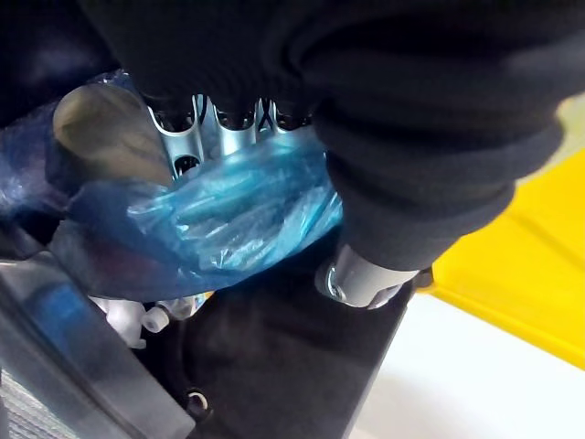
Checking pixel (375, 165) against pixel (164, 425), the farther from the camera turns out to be pixel (164, 425).
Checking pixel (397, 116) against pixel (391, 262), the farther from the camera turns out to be pixel (391, 262).
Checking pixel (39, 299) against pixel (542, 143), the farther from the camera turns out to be pixel (39, 299).
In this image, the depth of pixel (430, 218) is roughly 6.7 centimeters.
